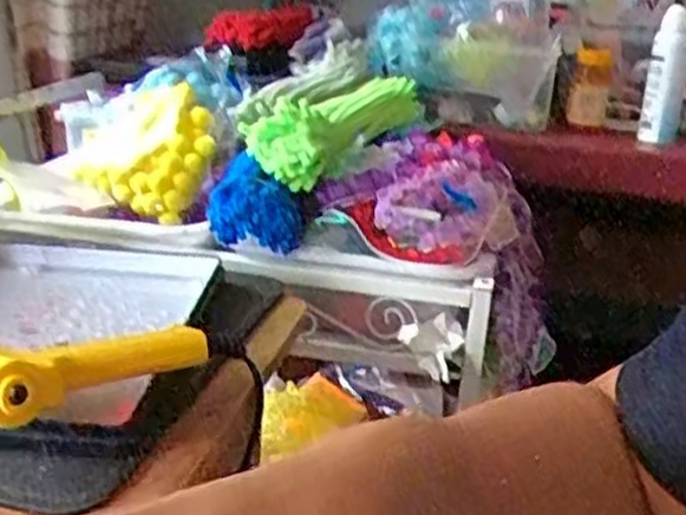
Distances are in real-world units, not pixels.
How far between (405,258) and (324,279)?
7.0cm

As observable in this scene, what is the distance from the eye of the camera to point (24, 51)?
1246mm

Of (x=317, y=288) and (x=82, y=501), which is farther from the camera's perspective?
(x=317, y=288)

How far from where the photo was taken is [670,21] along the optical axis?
0.962m

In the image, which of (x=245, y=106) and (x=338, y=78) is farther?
(x=338, y=78)

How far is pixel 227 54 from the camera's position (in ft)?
3.003

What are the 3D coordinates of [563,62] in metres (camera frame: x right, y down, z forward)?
(0.266, -0.236, 1.047)

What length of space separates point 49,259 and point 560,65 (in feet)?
2.167

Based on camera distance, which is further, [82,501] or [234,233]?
[234,233]

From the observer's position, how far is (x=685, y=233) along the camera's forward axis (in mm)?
1059

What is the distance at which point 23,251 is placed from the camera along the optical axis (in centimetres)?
64.8

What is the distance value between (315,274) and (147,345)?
28.0cm

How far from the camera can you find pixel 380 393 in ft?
3.240

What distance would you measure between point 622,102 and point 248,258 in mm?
589

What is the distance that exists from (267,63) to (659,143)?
49.0 centimetres

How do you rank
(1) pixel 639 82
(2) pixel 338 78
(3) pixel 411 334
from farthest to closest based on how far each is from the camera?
(1) pixel 639 82
(2) pixel 338 78
(3) pixel 411 334

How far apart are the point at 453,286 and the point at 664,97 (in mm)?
449

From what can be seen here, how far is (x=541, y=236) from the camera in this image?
998mm

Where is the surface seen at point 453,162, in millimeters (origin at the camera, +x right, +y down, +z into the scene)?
(95, -82, 750)

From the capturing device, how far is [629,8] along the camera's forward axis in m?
1.297

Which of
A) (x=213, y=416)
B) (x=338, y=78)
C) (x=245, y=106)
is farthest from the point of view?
(x=338, y=78)

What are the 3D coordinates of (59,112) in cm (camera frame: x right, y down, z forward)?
(-29.5, -15.1, 92.3)

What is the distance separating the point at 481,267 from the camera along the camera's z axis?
0.730 metres
